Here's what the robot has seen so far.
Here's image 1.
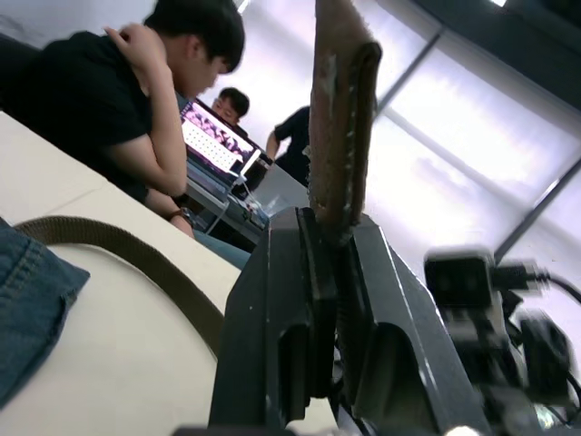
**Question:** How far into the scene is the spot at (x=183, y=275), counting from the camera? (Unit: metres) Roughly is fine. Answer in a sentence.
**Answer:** From the lens, the spot at (x=183, y=275) is about 0.37 m away.

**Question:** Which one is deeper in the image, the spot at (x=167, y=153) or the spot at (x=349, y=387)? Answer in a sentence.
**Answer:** Of the spot at (x=349, y=387) and the spot at (x=167, y=153), the one sitting further away is the spot at (x=167, y=153).

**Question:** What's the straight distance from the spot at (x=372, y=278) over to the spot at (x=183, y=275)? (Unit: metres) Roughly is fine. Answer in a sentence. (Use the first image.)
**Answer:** Taking depth into account, the spot at (x=372, y=278) and the spot at (x=183, y=275) are 0.33 m apart.

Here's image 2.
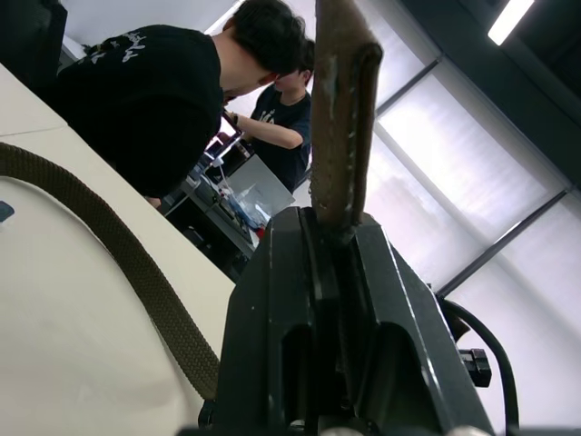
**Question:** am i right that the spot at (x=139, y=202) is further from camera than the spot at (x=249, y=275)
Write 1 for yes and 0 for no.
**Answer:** 1

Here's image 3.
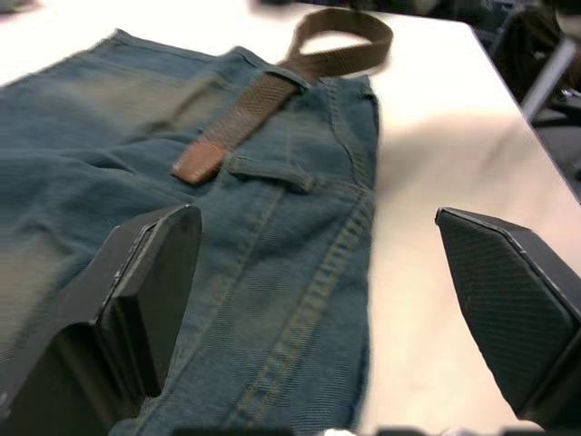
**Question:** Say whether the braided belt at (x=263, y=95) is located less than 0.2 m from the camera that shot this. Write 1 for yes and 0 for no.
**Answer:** 0

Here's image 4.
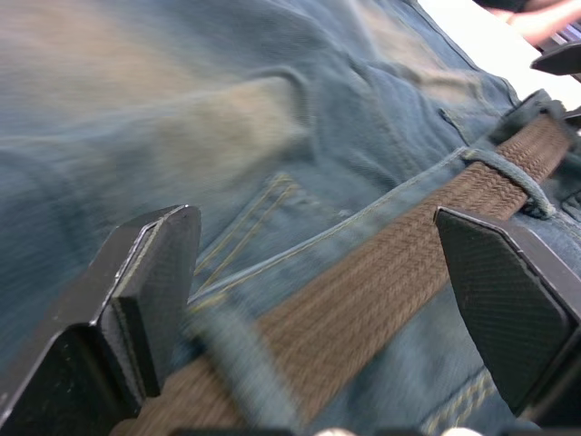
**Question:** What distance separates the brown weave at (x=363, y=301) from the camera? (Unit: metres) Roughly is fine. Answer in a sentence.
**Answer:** The brown weave at (x=363, y=301) is at a depth of 0.13 m.

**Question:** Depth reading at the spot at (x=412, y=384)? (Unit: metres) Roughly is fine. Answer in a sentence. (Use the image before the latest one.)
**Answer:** The spot at (x=412, y=384) sits 0.18 m from the camera.

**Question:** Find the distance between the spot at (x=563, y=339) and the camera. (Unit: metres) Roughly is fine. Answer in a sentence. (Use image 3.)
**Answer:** Judging by eye, the spot at (x=563, y=339) is 0.06 m from the camera.

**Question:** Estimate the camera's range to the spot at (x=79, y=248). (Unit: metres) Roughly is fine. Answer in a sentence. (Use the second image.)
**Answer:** Looking through the camera, the spot at (x=79, y=248) is about 0.29 m away.

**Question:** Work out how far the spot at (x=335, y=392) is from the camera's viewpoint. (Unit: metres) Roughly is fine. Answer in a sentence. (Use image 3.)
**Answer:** The spot at (x=335, y=392) has a depth from the camera of 0.17 m.

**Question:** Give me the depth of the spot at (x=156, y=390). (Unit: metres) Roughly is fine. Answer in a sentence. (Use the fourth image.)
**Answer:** The spot at (x=156, y=390) appears at a camera distance of 0.07 m.

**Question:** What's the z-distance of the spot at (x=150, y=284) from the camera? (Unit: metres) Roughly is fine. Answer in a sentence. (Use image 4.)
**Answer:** Measured from the camera, the spot at (x=150, y=284) is 0.07 m away.

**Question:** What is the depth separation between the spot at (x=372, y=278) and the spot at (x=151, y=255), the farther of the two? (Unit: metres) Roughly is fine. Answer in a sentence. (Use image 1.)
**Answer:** The distance from the camera to the spot at (x=151, y=255) exceeds that to the spot at (x=372, y=278) by 0.30 m.

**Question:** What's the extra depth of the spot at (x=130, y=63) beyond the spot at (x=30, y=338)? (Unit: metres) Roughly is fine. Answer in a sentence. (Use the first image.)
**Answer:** The spot at (x=130, y=63) is more remote from the camera than the spot at (x=30, y=338) by 0.63 m.

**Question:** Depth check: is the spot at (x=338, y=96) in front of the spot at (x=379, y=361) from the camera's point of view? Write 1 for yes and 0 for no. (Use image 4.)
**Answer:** 0

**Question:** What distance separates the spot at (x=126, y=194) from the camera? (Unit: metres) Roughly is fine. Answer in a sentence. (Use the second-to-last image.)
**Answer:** Looking through the camera, the spot at (x=126, y=194) is about 0.24 m away.

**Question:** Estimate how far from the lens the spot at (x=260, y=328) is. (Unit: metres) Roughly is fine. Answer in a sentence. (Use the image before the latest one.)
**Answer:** The z-distance from the camera to the spot at (x=260, y=328) is 0.19 m.

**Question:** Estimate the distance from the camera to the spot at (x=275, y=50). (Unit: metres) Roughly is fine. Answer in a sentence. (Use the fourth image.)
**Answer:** The distance between the camera and the spot at (x=275, y=50) comes out to 0.22 m.

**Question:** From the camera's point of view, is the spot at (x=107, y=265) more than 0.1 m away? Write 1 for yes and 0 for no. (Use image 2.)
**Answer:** 1

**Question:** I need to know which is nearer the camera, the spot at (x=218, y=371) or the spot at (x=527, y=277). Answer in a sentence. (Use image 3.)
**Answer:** Of the spot at (x=218, y=371) and the spot at (x=527, y=277), the lower depth value goes to the spot at (x=527, y=277).

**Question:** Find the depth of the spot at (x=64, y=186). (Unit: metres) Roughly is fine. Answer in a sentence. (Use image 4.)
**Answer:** The spot at (x=64, y=186) has a depth from the camera of 0.11 m.

